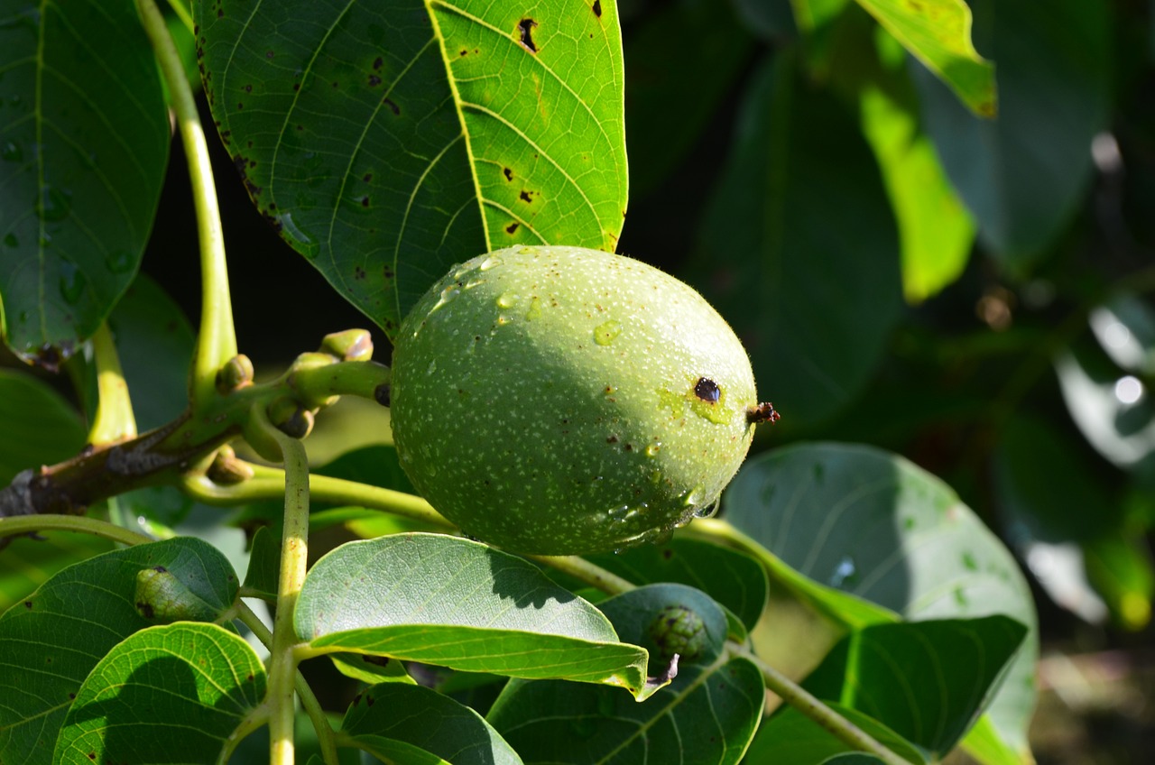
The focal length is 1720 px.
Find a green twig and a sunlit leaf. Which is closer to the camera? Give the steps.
Green twig: at (318, 493), depth: about 25.3 cm
Sunlit leaf: at (458, 613), depth: about 20.8 cm
Comparison: 20.8 < 25.3
Closer: sunlit leaf
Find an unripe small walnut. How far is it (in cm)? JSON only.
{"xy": [569, 400], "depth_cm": 21.2}
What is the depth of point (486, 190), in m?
0.248
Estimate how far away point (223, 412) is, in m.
0.251
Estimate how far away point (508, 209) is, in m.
0.249
